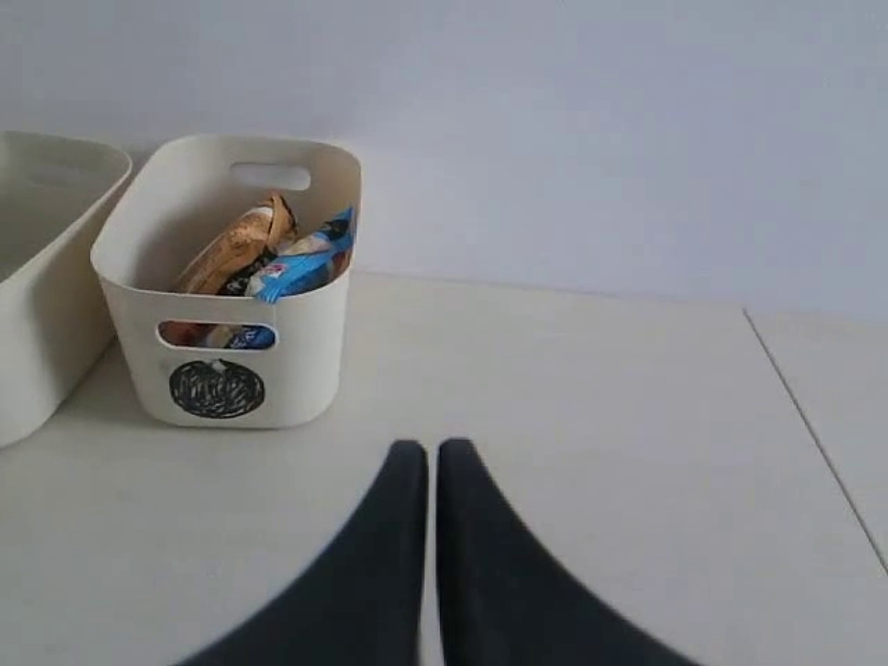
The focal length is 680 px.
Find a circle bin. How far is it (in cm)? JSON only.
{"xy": [60, 183], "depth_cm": 61.3}
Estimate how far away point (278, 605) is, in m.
0.069
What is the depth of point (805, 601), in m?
0.471
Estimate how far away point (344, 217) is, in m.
0.557
